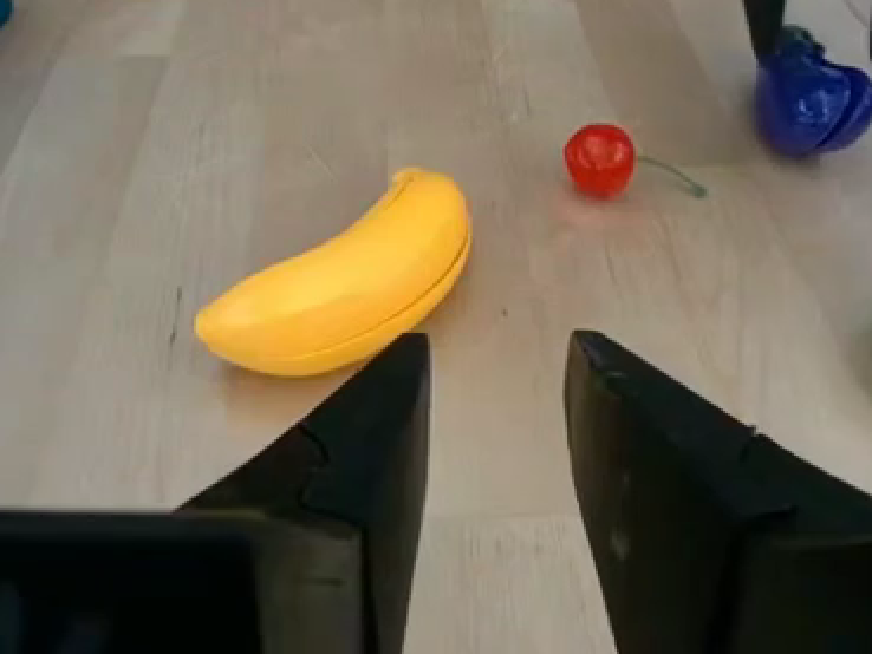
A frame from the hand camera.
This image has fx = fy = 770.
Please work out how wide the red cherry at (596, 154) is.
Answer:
24 mm
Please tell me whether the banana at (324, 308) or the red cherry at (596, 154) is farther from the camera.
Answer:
the red cherry
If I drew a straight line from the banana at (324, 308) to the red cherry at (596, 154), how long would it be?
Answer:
117 mm
